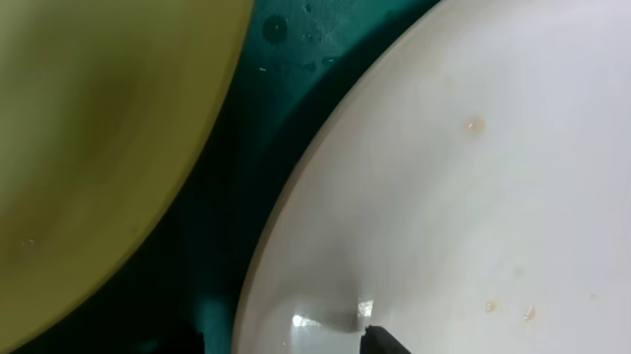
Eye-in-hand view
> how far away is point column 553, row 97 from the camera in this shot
I'd estimate 10.1 cm.
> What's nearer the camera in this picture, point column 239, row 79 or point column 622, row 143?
Looks like point column 239, row 79.
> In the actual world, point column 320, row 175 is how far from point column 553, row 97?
approx 5.8 cm
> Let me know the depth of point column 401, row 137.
Depth: 9.2 cm.
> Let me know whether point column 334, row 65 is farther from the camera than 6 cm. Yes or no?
yes
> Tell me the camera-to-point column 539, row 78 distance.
Roughly 9.9 cm.
